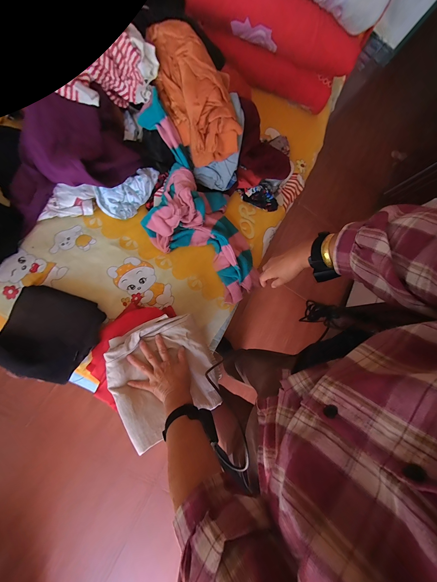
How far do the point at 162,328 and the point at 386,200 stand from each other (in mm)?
2188

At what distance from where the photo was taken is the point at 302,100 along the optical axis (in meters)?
1.011

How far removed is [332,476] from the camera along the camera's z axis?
18.4cm

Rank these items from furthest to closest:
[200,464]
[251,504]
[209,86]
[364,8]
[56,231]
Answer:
[364,8], [56,231], [209,86], [200,464], [251,504]

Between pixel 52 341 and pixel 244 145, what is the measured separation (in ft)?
2.484

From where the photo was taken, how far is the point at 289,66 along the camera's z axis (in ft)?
2.988

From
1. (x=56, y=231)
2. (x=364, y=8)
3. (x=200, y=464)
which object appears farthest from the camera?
(x=364, y=8)

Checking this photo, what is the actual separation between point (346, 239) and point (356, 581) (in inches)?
14.53

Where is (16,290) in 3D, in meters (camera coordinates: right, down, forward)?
(-0.530, -0.001, 0.607)

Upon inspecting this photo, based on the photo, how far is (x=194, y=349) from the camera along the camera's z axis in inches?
22.28

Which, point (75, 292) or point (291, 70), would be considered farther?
point (291, 70)

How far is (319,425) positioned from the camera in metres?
0.209

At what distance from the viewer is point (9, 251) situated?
612mm

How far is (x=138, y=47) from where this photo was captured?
1.812 feet

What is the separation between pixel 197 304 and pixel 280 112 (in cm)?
90.2

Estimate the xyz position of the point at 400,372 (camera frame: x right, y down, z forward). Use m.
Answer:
(0.165, 0.074, 0.210)

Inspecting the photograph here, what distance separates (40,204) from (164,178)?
350 millimetres

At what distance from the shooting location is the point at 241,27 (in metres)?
0.809

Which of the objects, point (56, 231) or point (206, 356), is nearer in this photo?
point (206, 356)

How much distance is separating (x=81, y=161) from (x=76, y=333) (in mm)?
407

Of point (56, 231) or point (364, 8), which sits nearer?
point (56, 231)

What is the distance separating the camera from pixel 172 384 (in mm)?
493

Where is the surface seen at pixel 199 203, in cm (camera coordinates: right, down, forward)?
(-6.0, -27.1, 71.7)
